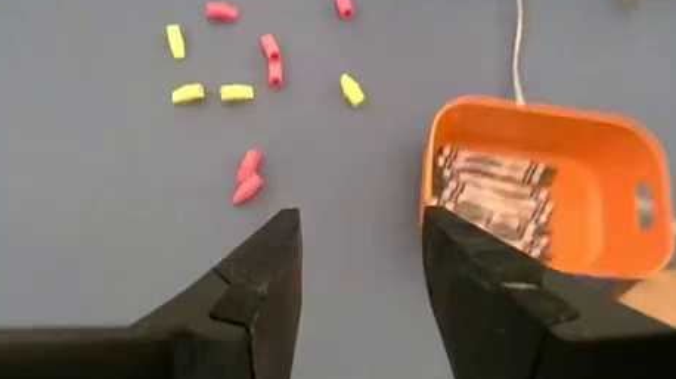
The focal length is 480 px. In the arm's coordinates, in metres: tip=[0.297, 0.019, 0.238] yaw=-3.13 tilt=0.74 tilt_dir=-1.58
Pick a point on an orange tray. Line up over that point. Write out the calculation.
Orange tray: pixel (611, 173)
Going straight down, the gripper lands at: (322, 315)
Offset right in the picture ≈ 0.204 m
Offset up in the picture ≈ 0.096 m
Picture right, in the arm's axes = (cos(yaw), sin(yaw)) = (cos(-3.13), sin(-3.13)) = (-1.000, -0.012)
Picture up, in the arm's axes = (-sin(yaw), cos(yaw)) = (0.012, -1.000)
Move = offset right * picture right + offset up * picture up = 0.204 * (-1.000, -0.012) + 0.096 * (0.012, -1.000) = (-0.203, -0.098) m
Goal = tip + move = (0.297, 0.019) + (-0.203, -0.098) = (0.094, -0.079) m
Length of the move = sqrt((-0.203)^2 + (-0.098)^2) = 0.225 m
Lined up already (within 0.02 m)? 0.225 >= 0.02, so no
